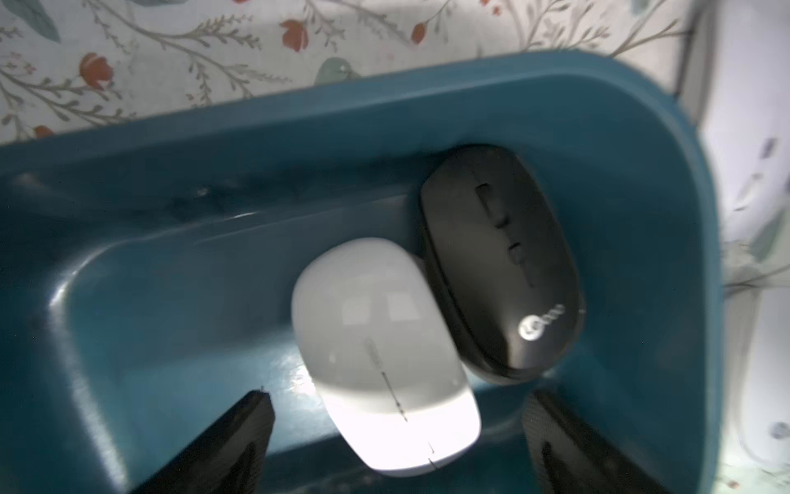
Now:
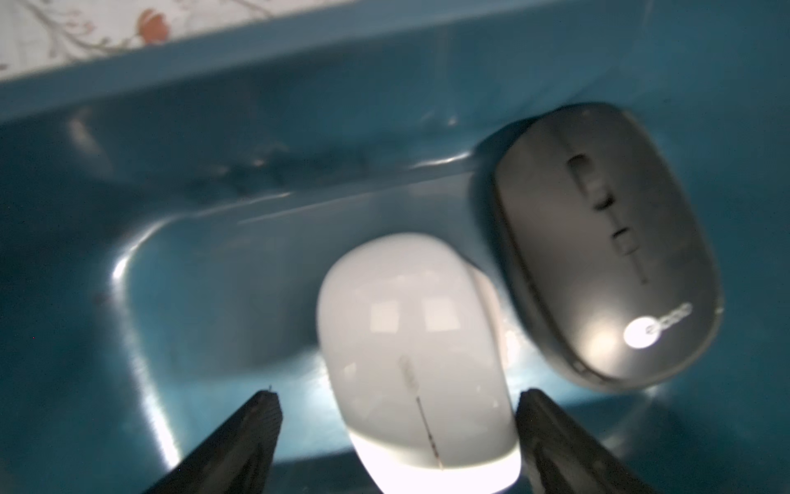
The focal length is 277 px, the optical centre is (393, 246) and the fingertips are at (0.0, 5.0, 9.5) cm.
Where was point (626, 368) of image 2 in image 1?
[521, 359]
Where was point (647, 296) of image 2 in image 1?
[534, 297]
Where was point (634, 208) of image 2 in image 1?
[523, 228]
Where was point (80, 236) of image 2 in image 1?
[18, 265]
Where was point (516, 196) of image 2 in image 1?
[438, 216]
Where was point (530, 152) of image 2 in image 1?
[448, 179]
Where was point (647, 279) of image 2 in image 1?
[533, 284]
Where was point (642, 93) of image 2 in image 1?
[521, 139]
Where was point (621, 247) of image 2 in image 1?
[514, 258]
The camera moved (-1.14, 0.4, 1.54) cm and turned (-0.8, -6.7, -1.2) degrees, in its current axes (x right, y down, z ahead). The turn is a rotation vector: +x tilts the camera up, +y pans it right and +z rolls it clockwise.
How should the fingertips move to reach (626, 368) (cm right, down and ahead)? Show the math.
Same point in image 1: (521, 359)
Lens distortion: small
Without the rotation = (521, 359) rotated by (0.8, 6.7, 1.2) degrees = (559, 365)
Shift in x = 559 - 626 = -67 px
Pixels from centre = 559 - 393 = 166 px
Depth = (focal length * move right - pixels from centre * move ahead) / shift = (277 * (-1.14) - 166 * 1.54) / (-67) = (-315.78 - 255.64) / (-67) = -571.42 / (-67) = 8.5 cm
Right of the camera ~ 7.2 cm
Down from the camera ~ 3.5 cm
From the fingertips = (right, down, depth) - fingertips = (7.2, 3.5, 8.5) - (0.0, 5.0, 9.5) = (7.2, -1.5, -1.0) cm
If I closed now, would that point be between the fingertips? no
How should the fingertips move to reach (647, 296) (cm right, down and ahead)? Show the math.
Same point in image 1: (534, 297)
Lens distortion: small
Without the rotation = (534, 297) rotated by (0.8, 6.7, 1.2) degrees = (576, 300)
Shift in x = 576 - 647 = -71 px
Pixels from centre = 576 - 393 = 183 px
Depth = (focal length * move right - pixels from centre * move ahead) / shift = (277 * (-1.14) - 183 * 1.54) / (-71) = (-315.78 - 281.82) / (-71) = -597.6 / (-71) = 8.4 cm
Right of the camera = (x - centre x) * depth / focal length = (647 - 393) * 8.4 / 277 = 7.7 cm
Down from the camera = (y - centre y) * depth / focal length = (296 - 246) * 8.4 / 277 = 1.5 cm
From the fingertips = (right, down, depth) - fingertips = (7.7, 1.5, 8.4) - (0.0, 5.0, 9.5) = (7.7, -3.5, -1.1) cm
If I closed now, would that point be between the fingertips? no
